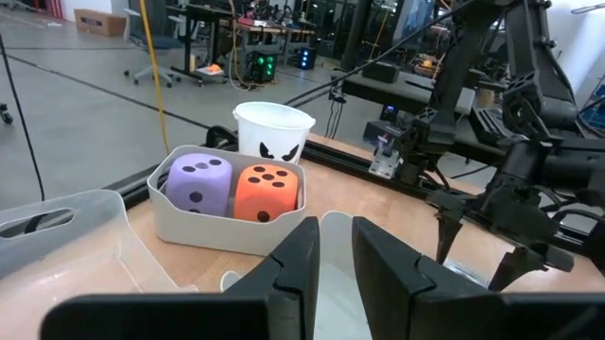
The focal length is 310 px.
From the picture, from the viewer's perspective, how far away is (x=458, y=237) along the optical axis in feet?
1.774

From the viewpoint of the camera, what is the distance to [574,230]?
60.8cm

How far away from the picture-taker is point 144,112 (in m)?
2.909

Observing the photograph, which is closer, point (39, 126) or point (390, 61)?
point (390, 61)

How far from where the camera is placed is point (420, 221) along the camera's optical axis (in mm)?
565

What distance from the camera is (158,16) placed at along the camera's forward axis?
3.594 meters

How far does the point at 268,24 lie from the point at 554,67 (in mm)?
4684

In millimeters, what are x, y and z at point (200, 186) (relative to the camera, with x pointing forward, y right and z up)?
(394, -134, -17)

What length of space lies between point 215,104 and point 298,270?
11.980ft

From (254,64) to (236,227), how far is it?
15.287 ft

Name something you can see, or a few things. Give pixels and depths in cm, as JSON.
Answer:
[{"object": "purple die", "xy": [199, 182], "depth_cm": 39.2}]

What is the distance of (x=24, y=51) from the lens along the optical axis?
3.764 metres

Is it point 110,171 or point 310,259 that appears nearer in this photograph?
point 310,259

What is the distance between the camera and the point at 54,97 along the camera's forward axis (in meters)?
2.799

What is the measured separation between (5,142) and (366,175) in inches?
99.28

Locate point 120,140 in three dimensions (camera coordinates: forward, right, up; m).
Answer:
(2.346, -1.425, 0.253)

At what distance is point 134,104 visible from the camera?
302.7 cm

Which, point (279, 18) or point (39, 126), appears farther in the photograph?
point (279, 18)
